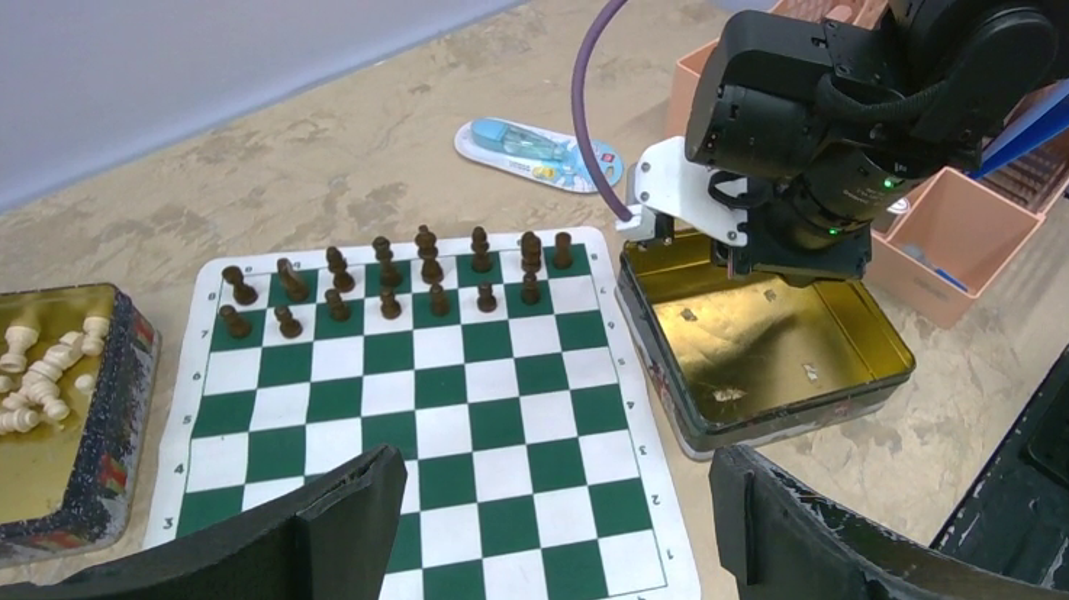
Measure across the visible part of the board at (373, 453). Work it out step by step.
Actual span ≈ 33.3 cm
Endpoints: (154, 495), (648, 402)
Span in the image = √((648 - 154)² + (495 - 402)²) = 503 px
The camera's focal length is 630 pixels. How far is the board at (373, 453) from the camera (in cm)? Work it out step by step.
Depth = focal length · actual span / span in the image = 630 · 33.3 / 503 = 41.7 cm
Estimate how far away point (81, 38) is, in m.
0.52
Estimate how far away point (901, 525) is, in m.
0.43
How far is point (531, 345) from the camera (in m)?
0.48
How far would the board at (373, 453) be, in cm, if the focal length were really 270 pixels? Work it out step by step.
Depth = focal length · actual span / span in the image = 270 · 33.3 / 503 = 17.9 cm
